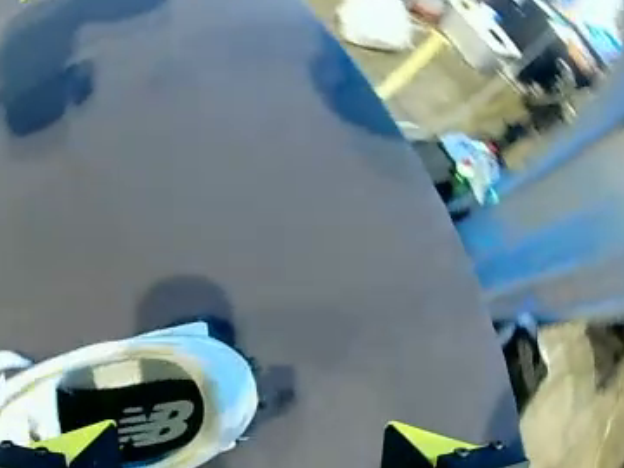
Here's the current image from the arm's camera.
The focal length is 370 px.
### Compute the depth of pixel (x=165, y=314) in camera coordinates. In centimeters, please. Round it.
Somewhere near 24 centimeters.

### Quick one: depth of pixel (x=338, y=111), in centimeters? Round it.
Depth: 36 centimeters.

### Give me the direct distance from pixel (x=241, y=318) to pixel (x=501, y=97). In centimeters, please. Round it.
About 220 centimeters apart.

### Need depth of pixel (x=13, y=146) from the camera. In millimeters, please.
Maybe 244 millimeters.

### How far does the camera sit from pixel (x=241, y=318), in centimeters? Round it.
It's 26 centimeters away.

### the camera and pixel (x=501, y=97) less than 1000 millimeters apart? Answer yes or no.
No

